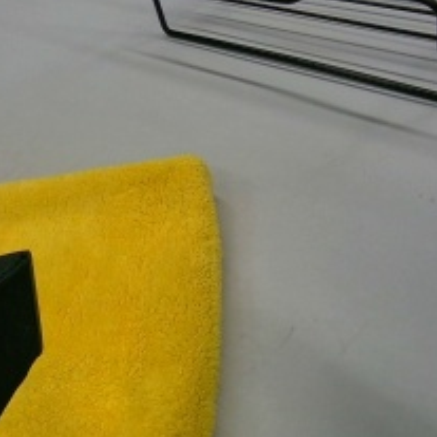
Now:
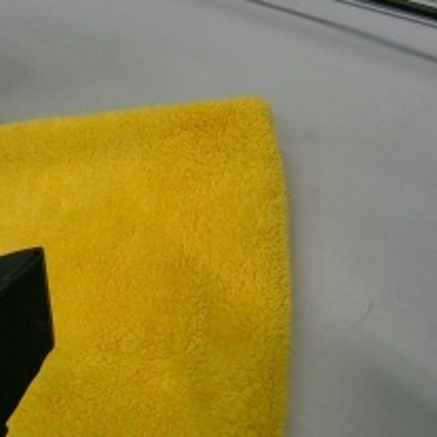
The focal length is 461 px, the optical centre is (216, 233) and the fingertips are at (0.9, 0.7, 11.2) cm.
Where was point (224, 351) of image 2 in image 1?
[158, 372]
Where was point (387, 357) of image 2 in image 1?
[304, 373]
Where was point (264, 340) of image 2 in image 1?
[192, 362]
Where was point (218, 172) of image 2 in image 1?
[160, 220]
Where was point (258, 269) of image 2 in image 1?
[190, 301]
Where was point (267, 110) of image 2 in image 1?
[201, 166]
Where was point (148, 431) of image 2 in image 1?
out of view
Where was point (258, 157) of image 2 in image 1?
[193, 206]
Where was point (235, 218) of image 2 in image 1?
[172, 259]
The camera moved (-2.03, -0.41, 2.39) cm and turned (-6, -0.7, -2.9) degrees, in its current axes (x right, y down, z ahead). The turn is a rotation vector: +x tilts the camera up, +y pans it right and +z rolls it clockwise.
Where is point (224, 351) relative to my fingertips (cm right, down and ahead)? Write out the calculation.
Same point in image 1: (158, 372)
Lens distortion: small
With the camera's turn undone = (158, 372) rotated by (6, 0.7, 2.9) degrees = (160, 318)
Shift in x = 160 − 224 = -64 px
Pixels from centre = 160 − 216 = -56 px
Depth = (focal length × move right − pixels from centre × move ahead) / shift = (461 × (-2.03) − (-56) × 2.39) / (-64) = (-935.83 − (-133.84)) / (-64) = -801.99 / (-64) = 12.5 cm
Right of the camera = (x − centre x) × depth / focal length = (224 − 216) × 12.5 / 461 = 0.2 cm
Down from the camera = (y − centre y) × depth / focal length = (351 − 233) × 12.5 / 461 = 3.2 cm
From the fingertips = (right, down, depth) − fingertips = (0.2, 3.2, 12.5) − (0.9, 0.7, 11.2) = (-0.7, 2.5, 1.3) cm
Between the fingers? no
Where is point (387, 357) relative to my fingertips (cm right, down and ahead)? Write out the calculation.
Same point in image 1: (304, 373)
Lens distortion: small
With the camera's turn undone = (304, 373) rotated by (6, 0.7, 2.9) degrees = (302, 326)
Shift in x = 302 − 387 = -85 px
Pixels from centre = 302 − 216 = 86 px
Depth = (focal length × move right − pixels from centre × move ahead) / shift = (461 × (-2.03) − 86 × 2.39) / (-85) = (-935.83 − 205.54) / (-85) = -1141.37 / (-85) = 13.4 cm
Right of the camera = (x − centre x) × depth / focal length = (387 − 216) × 13.4 / 461 = 5.0 cm
Down from the camera = (y − centre y) × depth / focal length = (357 − 233) × 13.4 / 461 = 3.6 cm
From the fingertips = (right, down, depth) − fingertips = (5.0, 3.6, 13.4) − (0.9, 0.7, 11.2) = (4.1, 2.9, 2.2) cm
Between the fingers? no
